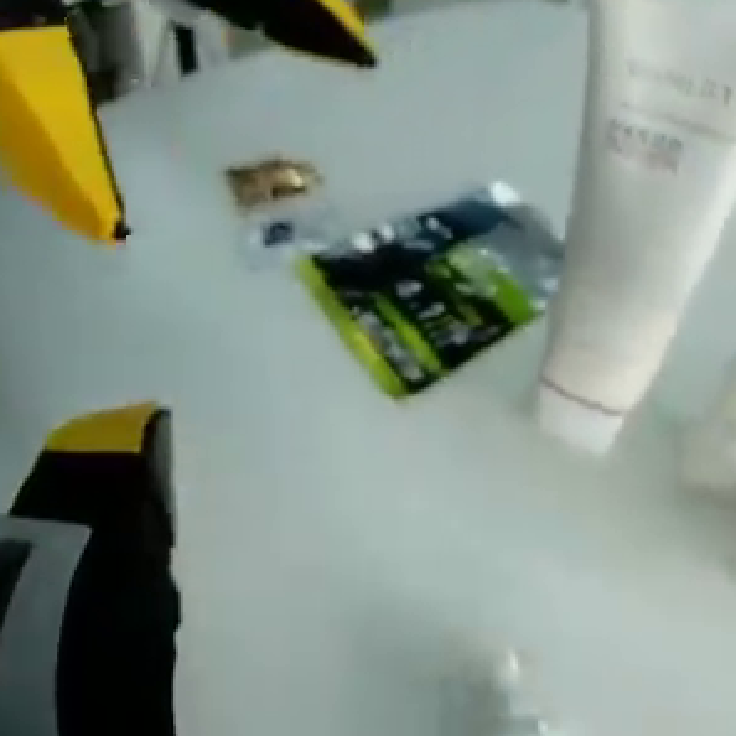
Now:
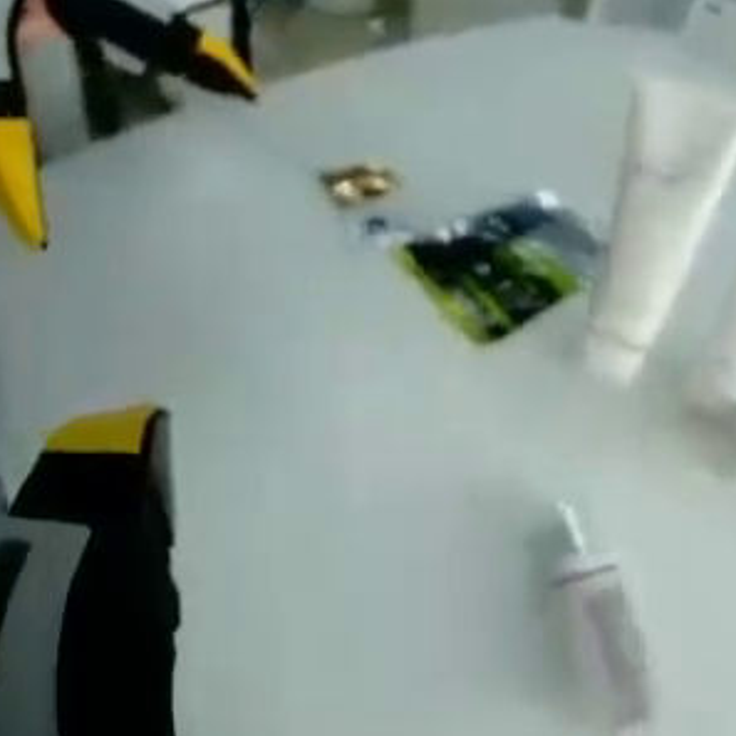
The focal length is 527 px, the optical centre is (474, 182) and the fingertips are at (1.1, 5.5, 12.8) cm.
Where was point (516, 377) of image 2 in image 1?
[446, 447]
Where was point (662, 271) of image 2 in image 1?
[655, 285]
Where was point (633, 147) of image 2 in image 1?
[602, 94]
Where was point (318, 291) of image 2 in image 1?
[197, 318]
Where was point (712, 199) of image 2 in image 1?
[731, 171]
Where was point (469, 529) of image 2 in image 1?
[371, 667]
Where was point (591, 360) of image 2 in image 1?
[550, 423]
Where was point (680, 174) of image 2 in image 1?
[681, 134]
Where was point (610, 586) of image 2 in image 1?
out of view
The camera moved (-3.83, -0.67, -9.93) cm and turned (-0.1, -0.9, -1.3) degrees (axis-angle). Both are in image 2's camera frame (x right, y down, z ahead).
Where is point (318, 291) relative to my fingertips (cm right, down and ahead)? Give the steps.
In image 1: (197, 318)
Lens distortion: too large to triangulate
Depth by eye ≈ 35.0 cm
Right of the camera ≈ -10.9 cm
Down from the camera ≈ 7.6 cm
Offset = (right, down, depth) − fingertips = (-10.9, 7.6, 35.0) − (1.1, 5.5, 12.8) = (-12.0, 2.1, 22.2) cm
Would closing now pinch that exact spot? no
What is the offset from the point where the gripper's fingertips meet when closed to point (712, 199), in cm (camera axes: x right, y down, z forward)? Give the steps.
In image 1: (731, 171)
Lens distortion: too large to triangulate
Depth by eye ≈ 23.5 cm
Right of the camera ≈ 11.4 cm
Down from the camera ≈ 0.8 cm
Offset = (right, down, depth) − fingertips = (11.4, 0.8, 23.5) − (1.1, 5.5, 12.8) = (10.3, -4.7, 10.7) cm
Would closing now pinch that exact spot? no
